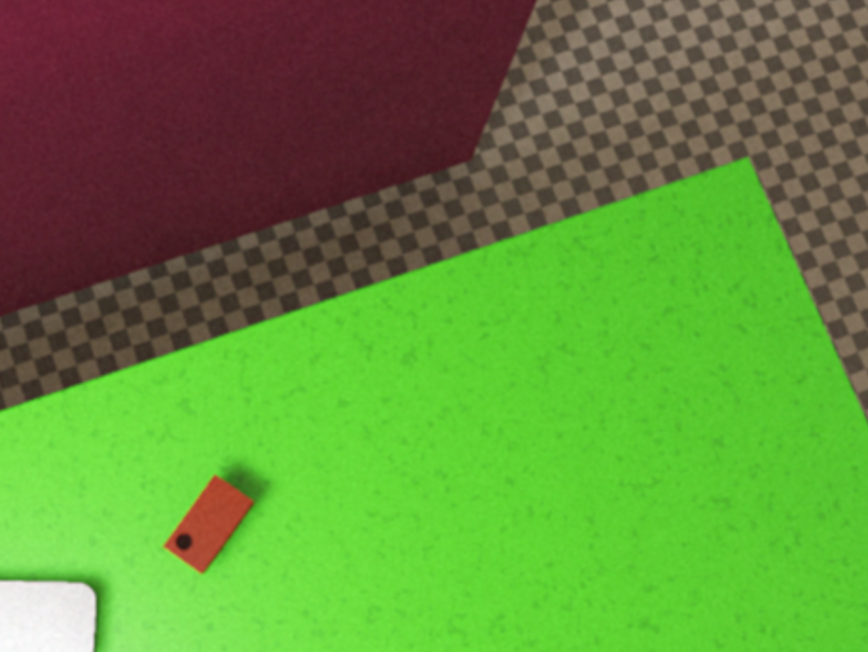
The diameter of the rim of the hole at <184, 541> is 1.4cm.
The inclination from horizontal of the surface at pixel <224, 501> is 0 degrees.
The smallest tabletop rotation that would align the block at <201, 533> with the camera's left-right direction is 56 degrees.
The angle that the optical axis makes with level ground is 75 degrees.
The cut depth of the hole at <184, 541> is 1.9cm.
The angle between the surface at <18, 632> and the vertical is 90 degrees.
